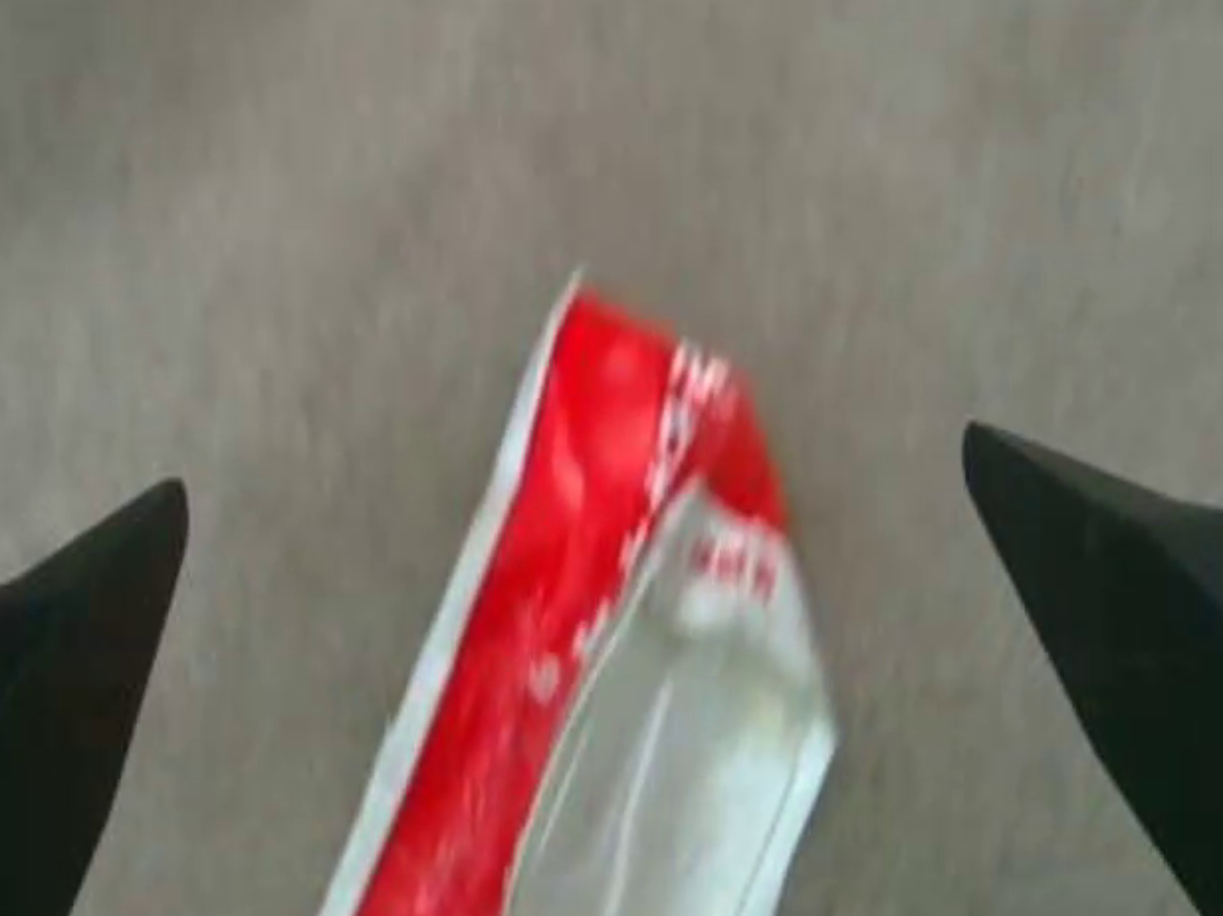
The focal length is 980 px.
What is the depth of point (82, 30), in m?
0.34
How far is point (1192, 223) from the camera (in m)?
0.25
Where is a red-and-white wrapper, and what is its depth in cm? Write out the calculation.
Pixel: (597, 776)
Opposite edges: (411, 676), (805, 822)
Span in the image = √((805 − 411)² + (822 − 676)²) = 420 px
True span ≈ 9.3 cm
Depth = focal length × true span / span in the image = 980 × 9.3 / 420 = 21.7 cm
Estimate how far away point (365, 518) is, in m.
0.27
